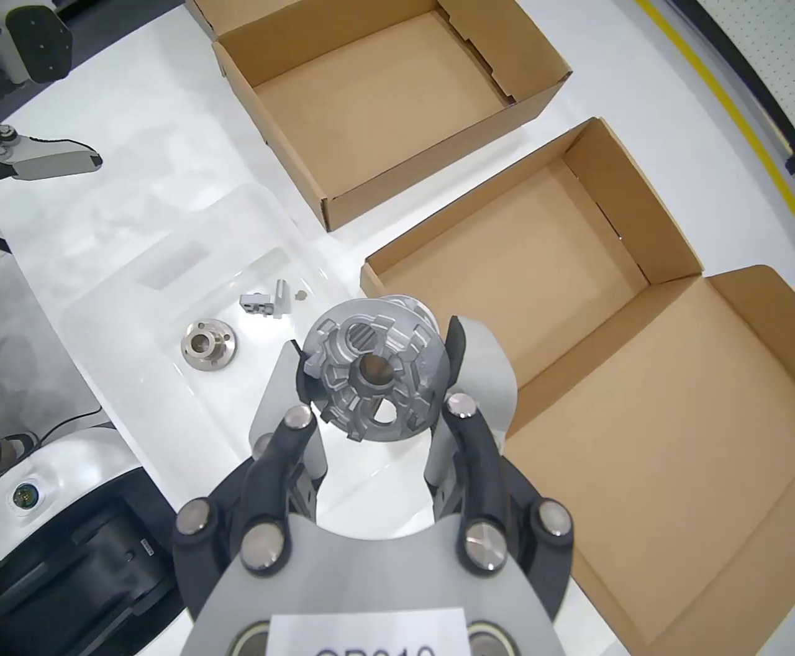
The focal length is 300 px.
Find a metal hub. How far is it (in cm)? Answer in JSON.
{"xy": [374, 351], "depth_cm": 10.9}
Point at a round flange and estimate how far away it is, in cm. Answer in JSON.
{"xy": [208, 342], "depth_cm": 30.5}
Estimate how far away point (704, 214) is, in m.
0.422
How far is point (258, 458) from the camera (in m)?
0.080
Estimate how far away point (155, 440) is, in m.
0.296
